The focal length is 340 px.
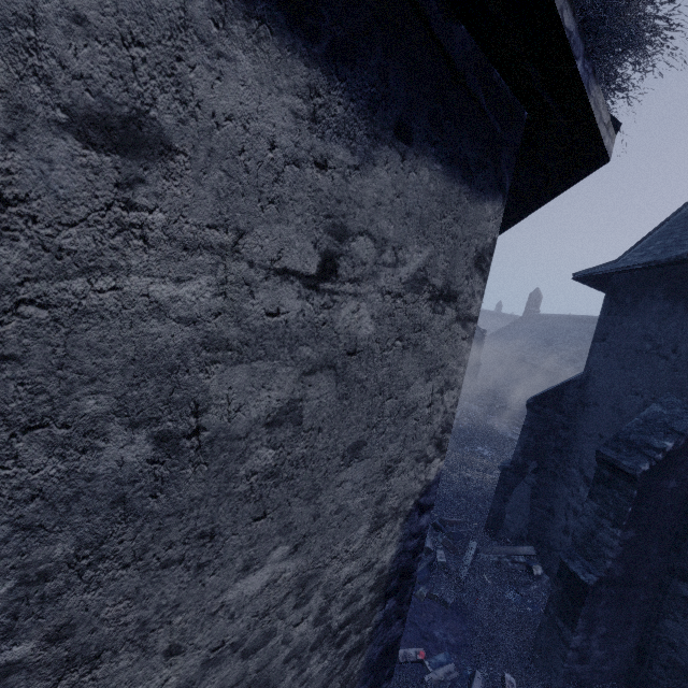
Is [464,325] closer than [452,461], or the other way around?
[464,325]

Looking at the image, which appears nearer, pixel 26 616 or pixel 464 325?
pixel 26 616

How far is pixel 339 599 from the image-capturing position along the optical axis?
2451mm

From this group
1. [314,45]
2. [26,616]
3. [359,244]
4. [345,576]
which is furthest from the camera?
[345,576]

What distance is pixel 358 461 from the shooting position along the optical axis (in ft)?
7.39

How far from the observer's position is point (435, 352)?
2.57m

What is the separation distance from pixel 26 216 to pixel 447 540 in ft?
30.4

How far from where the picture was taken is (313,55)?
1.45m

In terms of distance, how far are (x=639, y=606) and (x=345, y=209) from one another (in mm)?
7630

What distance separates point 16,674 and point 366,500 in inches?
69.7

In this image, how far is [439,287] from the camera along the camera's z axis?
7.94ft

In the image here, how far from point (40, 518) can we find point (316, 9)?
220 centimetres

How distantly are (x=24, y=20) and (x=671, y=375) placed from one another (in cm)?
802

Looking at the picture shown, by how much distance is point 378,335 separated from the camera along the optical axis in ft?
6.94

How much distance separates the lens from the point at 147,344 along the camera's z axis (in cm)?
128

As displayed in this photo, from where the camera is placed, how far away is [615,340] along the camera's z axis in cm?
726

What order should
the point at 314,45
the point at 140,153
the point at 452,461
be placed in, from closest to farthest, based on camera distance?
the point at 140,153 < the point at 314,45 < the point at 452,461

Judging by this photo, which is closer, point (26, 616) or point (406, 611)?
point (26, 616)

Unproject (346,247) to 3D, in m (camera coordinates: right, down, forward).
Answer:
(0.01, -0.50, 1.80)

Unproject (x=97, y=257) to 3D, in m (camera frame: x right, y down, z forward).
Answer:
(-0.81, -0.28, 1.12)

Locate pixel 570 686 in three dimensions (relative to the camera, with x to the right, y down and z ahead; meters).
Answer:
(3.57, 5.40, 5.43)

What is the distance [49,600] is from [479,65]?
345cm

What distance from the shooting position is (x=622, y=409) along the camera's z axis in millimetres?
6645
